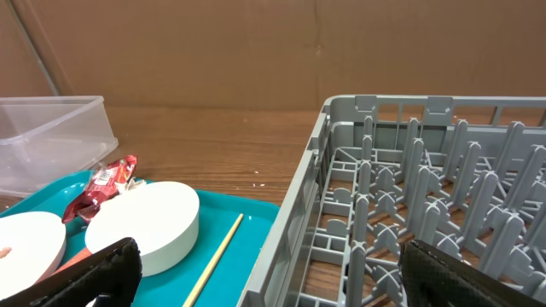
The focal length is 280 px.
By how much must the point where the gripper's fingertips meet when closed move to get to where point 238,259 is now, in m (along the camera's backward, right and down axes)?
(-0.203, -0.035, 0.081)

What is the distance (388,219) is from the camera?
0.318m

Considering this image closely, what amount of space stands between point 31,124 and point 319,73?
658mm

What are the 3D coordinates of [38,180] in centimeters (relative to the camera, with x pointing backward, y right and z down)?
(-43.6, -36.9, 4.5)

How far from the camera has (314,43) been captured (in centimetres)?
56.0

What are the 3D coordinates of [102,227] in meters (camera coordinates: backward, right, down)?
(-0.295, -0.180, 0.081)

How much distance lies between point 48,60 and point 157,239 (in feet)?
2.933

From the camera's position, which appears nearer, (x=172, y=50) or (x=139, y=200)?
(x=139, y=200)

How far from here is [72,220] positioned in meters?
0.350

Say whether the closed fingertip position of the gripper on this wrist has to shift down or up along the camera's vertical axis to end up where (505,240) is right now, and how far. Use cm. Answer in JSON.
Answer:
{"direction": "down", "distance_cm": 3.3}

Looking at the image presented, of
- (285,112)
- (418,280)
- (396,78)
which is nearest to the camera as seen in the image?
(418,280)

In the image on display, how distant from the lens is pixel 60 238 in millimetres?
323

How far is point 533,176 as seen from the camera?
0.282 meters

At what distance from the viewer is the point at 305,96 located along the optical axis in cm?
62.6

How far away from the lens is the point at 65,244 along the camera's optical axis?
12.60 inches

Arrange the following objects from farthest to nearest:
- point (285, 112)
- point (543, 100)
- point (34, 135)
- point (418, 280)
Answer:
1. point (285, 112)
2. point (34, 135)
3. point (543, 100)
4. point (418, 280)

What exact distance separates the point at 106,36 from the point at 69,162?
41.6 cm

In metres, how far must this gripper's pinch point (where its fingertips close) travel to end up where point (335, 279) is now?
0.200

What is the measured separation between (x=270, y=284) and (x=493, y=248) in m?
0.184

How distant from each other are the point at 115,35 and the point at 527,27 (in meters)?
0.862

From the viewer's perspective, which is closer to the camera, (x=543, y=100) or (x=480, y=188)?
(x=480, y=188)

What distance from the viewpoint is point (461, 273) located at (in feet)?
0.222

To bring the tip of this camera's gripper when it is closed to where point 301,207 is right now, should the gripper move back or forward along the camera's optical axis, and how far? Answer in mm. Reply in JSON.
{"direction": "forward", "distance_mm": 149}

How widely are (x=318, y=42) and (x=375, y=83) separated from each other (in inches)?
5.67

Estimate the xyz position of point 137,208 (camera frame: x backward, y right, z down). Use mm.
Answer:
(-318, -153, 65)

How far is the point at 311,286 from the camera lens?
26.0cm

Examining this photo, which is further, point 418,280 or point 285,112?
point 285,112
